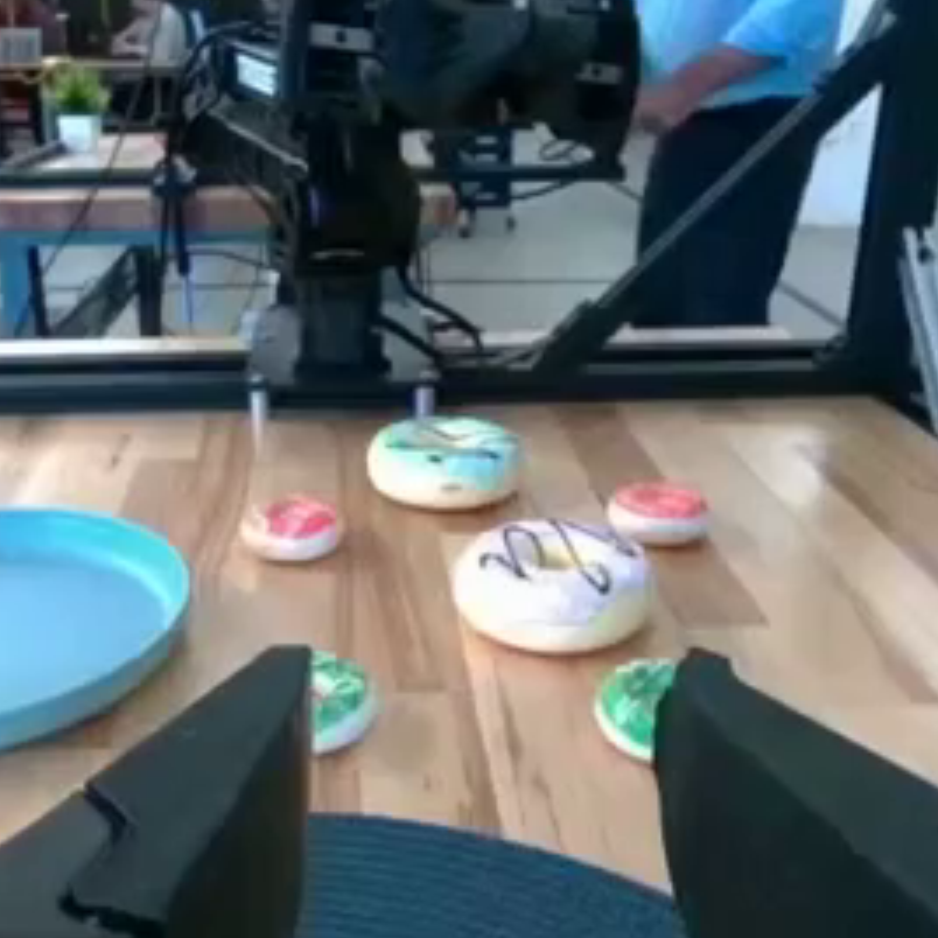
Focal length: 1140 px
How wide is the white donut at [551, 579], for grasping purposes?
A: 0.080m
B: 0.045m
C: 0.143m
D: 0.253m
A: 0.080m
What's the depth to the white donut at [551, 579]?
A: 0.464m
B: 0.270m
A: 0.464m
